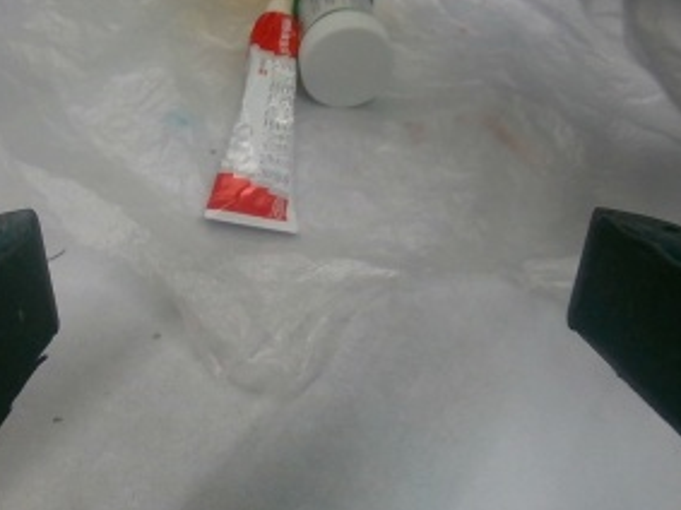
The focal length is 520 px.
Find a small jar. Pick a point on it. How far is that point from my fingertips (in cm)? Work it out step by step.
Where the fingertips would meet: pixel (309, 237), depth ~ 10.8 cm
Small jar: pixel (345, 61), depth ~ 22.1 cm
Forward = object depth - fingertip depth = 22.1 - 10.8 = 11.3 cm
Right of the fingertips ~ 2.0 cm
Down from the fingertips ~ -8.0 cm
Distance = sqrt(forward**2 + right**2 + down**2) = sqrt(11.3**2 + 2.0**2 + (-8.0)**2) = 14.0 cm
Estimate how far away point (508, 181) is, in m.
0.230
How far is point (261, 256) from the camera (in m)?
0.184
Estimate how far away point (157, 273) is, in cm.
17.4
